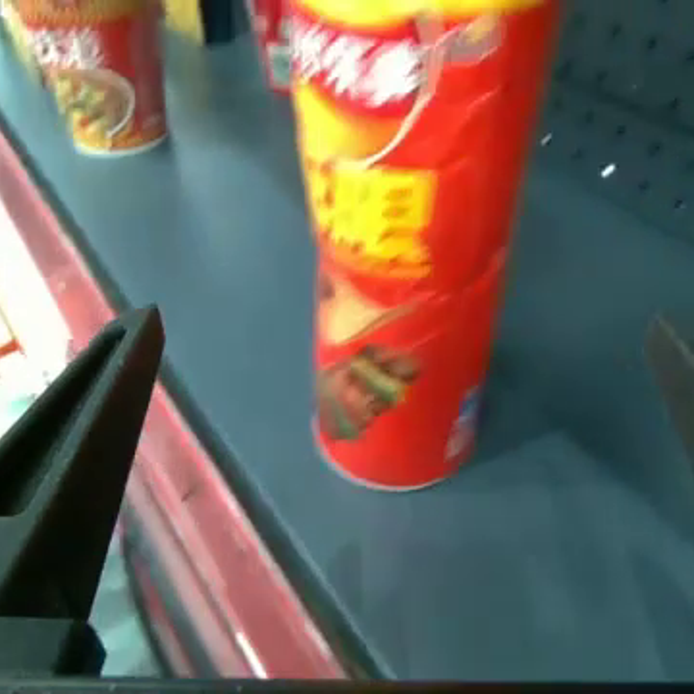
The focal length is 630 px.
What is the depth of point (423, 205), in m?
0.170
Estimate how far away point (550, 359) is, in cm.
32.6
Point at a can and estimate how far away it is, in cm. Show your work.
Pixel: (93, 37)
Edge pixels: (46, 78), (161, 70)
Size in the image = sqrt((161 - 46)**2 + (78 - 70)**2) = 115 px
Actual size ~ 7.2 cm
Depth = focal length * actual size / size in the image = 630 * 7.2 / 115 = 39.4 cm
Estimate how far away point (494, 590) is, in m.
0.244
